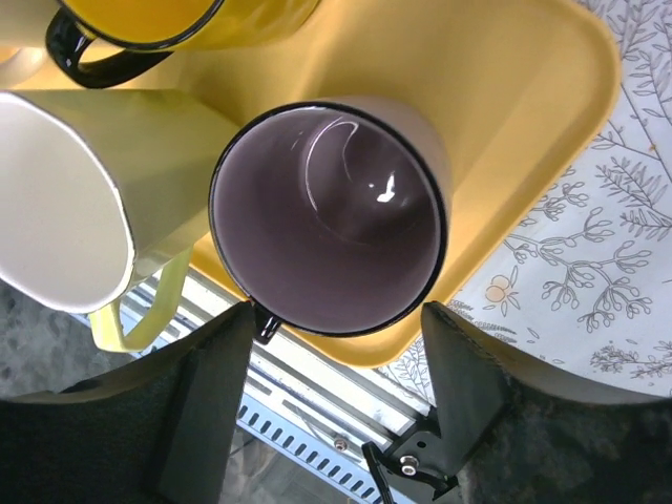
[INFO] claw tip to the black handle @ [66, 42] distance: 15 cm
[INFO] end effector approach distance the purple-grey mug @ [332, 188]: 9 cm
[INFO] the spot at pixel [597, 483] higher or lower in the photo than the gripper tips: lower
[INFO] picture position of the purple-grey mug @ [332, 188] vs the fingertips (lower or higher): higher
